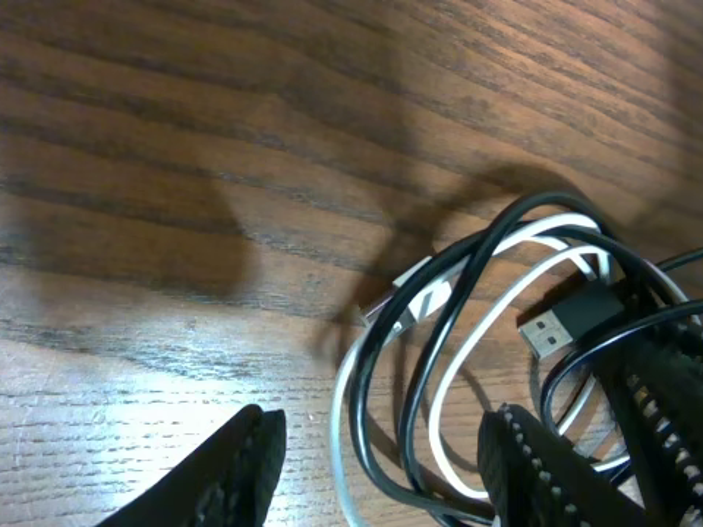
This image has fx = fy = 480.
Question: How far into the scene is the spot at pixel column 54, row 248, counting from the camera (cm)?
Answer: Its depth is about 10.1 cm.

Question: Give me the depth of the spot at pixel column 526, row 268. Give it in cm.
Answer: Maybe 14.9 cm.

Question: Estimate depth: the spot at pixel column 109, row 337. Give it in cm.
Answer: About 11.0 cm from the camera.

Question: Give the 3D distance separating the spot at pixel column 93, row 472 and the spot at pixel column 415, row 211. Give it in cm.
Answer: Somewhere around 10.2 cm.

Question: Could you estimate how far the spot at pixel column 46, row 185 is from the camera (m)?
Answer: Maybe 0.097 m.

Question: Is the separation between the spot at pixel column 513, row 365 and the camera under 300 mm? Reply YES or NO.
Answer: YES.

